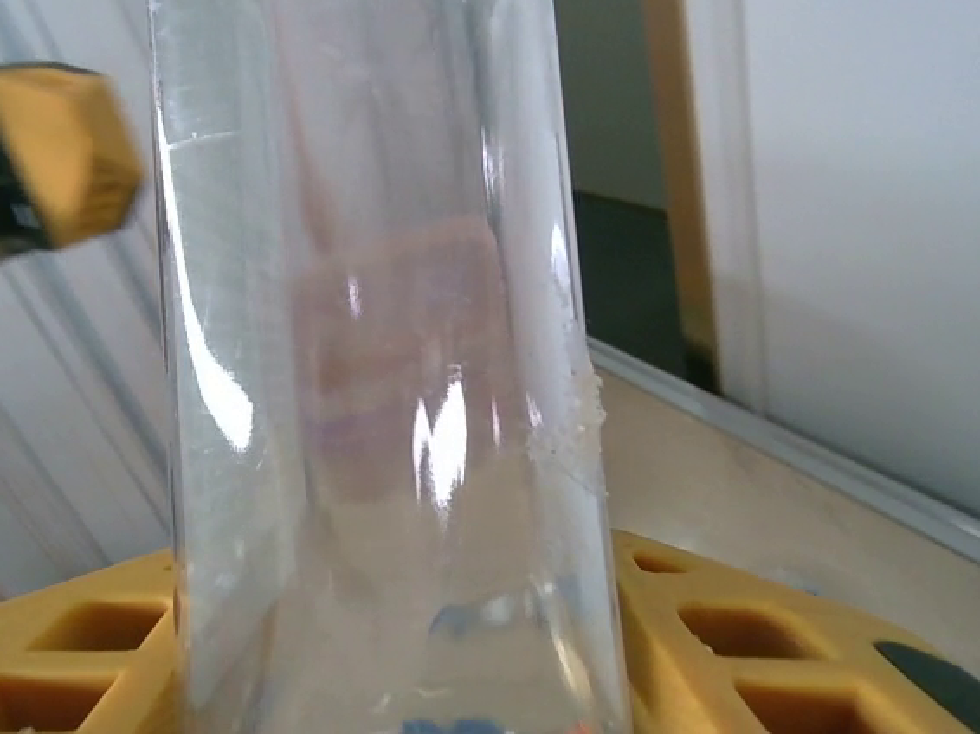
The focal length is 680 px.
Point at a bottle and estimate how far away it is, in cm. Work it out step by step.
Pixel: (393, 539)
Endpoints: (167, 328), (581, 309)
Apparent size = √((581 - 167)² + (328 - 309)²) = 414 px
Real size ≈ 3.7 cm
Depth = focal length × real size / apparent size = 680 × 3.7 / 414 = 6.1 cm
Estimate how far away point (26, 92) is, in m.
0.20
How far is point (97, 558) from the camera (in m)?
0.81
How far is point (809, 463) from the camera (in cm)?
65.7
